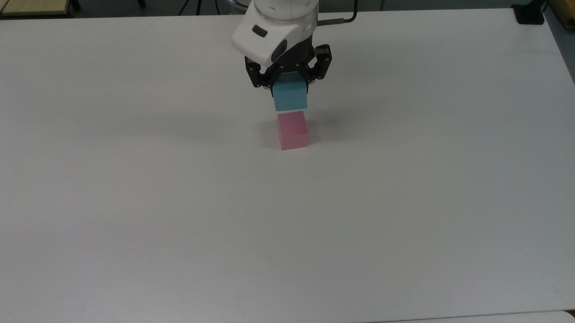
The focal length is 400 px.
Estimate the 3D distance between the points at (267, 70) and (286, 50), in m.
0.107
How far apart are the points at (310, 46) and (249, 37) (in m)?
0.114
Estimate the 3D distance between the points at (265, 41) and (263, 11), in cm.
3.8
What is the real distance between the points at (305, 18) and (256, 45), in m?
0.071
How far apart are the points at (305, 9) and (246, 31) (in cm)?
8.1
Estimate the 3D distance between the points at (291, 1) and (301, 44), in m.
0.090
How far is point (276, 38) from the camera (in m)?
0.514
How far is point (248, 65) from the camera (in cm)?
63.2
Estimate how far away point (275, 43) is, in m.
0.514
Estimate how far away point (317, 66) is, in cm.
68.6
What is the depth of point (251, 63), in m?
0.635
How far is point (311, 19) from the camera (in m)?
0.527
